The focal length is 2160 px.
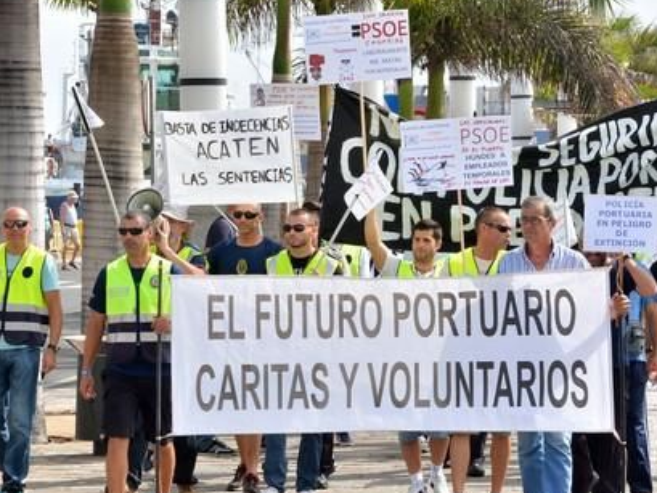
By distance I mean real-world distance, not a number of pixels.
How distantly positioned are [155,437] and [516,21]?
68.4 feet

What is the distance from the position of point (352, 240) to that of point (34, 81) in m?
3.44

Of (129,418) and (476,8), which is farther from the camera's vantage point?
(476,8)

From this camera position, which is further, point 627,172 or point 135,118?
point 135,118

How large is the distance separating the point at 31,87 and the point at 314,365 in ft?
19.3

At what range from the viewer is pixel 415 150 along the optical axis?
13617 millimetres

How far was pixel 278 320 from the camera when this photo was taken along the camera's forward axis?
11725 mm

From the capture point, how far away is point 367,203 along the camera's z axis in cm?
1269

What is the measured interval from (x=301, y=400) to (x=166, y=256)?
1.81 m

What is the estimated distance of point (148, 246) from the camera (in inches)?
471

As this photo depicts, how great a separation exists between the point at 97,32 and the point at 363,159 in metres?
4.56

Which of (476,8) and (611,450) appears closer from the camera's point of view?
(611,450)

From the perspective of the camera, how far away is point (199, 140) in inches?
552

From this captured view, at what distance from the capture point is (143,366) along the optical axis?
11.8 m

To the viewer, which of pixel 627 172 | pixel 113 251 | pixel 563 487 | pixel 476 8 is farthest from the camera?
pixel 476 8

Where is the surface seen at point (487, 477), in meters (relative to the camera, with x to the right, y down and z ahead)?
(1.06, 1.54, 14.36)

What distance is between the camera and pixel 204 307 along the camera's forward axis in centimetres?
1169

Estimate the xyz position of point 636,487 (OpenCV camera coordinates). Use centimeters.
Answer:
(184, 144, 1286)

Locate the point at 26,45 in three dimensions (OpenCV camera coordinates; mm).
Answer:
(-2348, -1561, 16762)

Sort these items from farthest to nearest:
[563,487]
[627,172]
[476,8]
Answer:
1. [476,8]
2. [627,172]
3. [563,487]

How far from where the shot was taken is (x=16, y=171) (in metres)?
16.6

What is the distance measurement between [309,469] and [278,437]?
28 centimetres

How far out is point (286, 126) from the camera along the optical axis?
14.2 m
